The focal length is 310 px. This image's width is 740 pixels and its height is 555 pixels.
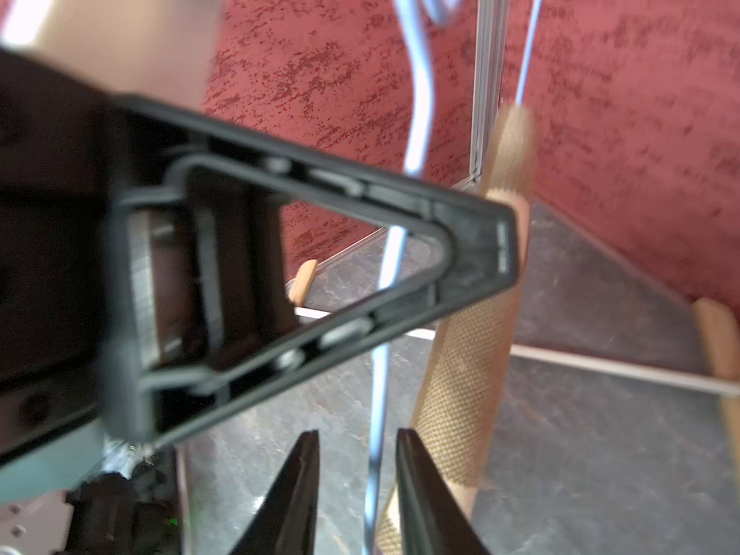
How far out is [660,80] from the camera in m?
0.373

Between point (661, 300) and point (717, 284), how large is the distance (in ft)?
0.186

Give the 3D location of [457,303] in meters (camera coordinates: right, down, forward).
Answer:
(0.018, 0.005, 0.066)

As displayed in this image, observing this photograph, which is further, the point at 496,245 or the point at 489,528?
the point at 489,528

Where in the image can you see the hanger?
(384, 336)

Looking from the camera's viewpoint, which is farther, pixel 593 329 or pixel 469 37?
pixel 469 37

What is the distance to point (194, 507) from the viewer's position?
42.1 centimetres

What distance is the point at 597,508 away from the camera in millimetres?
346

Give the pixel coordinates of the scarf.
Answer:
[468,365]

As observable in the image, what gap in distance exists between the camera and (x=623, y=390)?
1.312ft

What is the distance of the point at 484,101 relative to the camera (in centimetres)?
59.4

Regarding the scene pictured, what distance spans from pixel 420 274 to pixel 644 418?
0.465 meters

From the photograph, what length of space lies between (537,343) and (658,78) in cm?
32.5

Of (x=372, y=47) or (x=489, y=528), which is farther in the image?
(x=372, y=47)

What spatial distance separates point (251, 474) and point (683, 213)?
656 mm

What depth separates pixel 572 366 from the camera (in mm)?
426

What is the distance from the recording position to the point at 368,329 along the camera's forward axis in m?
0.068

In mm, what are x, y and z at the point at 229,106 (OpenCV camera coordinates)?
(-193, -218, 412)

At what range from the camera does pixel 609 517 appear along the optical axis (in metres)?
0.341
